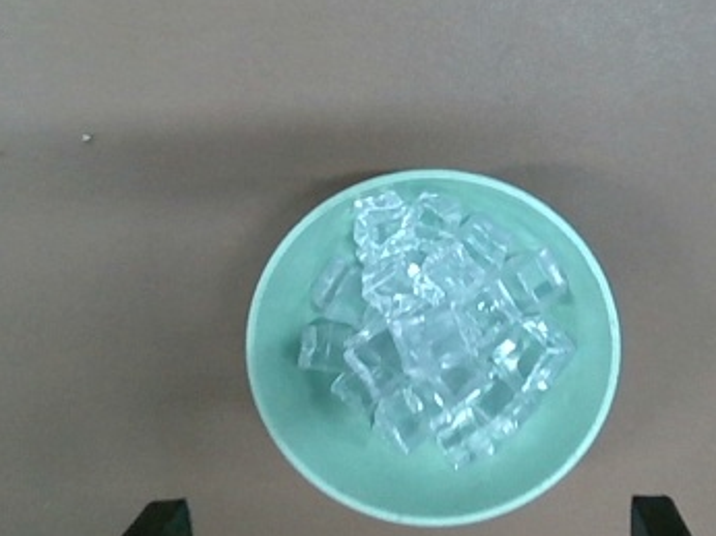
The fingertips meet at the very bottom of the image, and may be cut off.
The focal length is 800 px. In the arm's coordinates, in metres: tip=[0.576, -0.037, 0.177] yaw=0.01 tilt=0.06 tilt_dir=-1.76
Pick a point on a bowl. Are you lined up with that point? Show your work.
Bowl: at (296, 419)
Going straight down, the gripper lands at: (436, 315)
Offset right in the image: about -0.053 m
Offset up in the image: about -0.037 m
Image right, in the arm's axes = (cos(yaw), sin(yaw)) = (cos(0.01), sin(0.01)) = (1.000, 0.010)
Image up, in the arm's axes = (-sin(yaw), cos(yaw)) = (-0.010, 1.000)
Move = offset right * image right + offset up * image up = -0.053 * (1.000, 0.010) + (-0.037) * (-0.010, 1.000) = (-0.053, -0.038) m
New position = tip + move = (0.576, -0.037) + (-0.053, -0.038) = (0.523, -0.075) m
Distance to move = sqrt((-0.053)^2 + (-0.038)^2) = 0.065 m
Lined up (within 0.02 m)? 0.065 >= 0.02, so no
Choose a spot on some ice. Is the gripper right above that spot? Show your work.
Ice: at (441, 340)
Going straight down, the gripper lands at: (436, 315)
Offset right in the image: about 0.002 m
Offset up in the image: about -0.010 m
Image right, in the arm's axes = (cos(yaw), sin(yaw)) = (cos(0.01), sin(0.01)) = (1.000, 0.010)
Image up, in the arm's axes = (-sin(yaw), cos(yaw)) = (-0.010, 1.000)
Move = offset right * image right + offset up * image up = 0.002 * (1.000, 0.010) + (-0.010) * (-0.010, 1.000) = (0.002, -0.010) m
New position = tip + move = (0.576, -0.037) + (0.002, -0.010) = (0.578, -0.047) m
Distance to move = sqrt(0.002^2 + (-0.010)^2) = 0.010 m
Lined up (within 0.02 m)? 0.010 < 0.02, so yes
